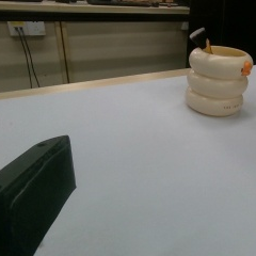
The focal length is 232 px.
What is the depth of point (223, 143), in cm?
32.2
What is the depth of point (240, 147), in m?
0.317
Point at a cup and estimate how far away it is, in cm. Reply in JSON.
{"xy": [220, 80], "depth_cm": 35.5}
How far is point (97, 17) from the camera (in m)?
1.100
